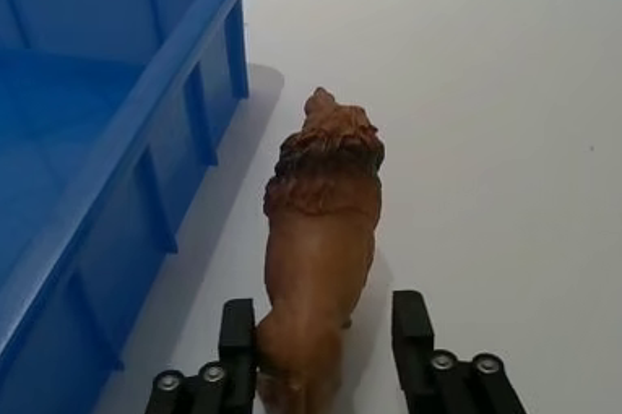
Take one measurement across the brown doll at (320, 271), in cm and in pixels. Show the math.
Real size ≈ 2.8 cm
Endpoints: (266, 268), (369, 274)
Size in pixels = √((369 - 266)² + (274 - 268)²) = 103 px
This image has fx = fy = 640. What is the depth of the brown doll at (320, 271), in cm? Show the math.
Distance = focal length · real size / size in pixels = 640 · 2.8 / 103 = 17.4 cm
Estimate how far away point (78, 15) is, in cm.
30.3
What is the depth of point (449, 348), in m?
0.209
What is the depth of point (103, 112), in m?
0.291
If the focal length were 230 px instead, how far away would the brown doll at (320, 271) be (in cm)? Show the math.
Distance = focal length · real size / size in pixels = 230 · 2.8 / 103 = 6.3 cm
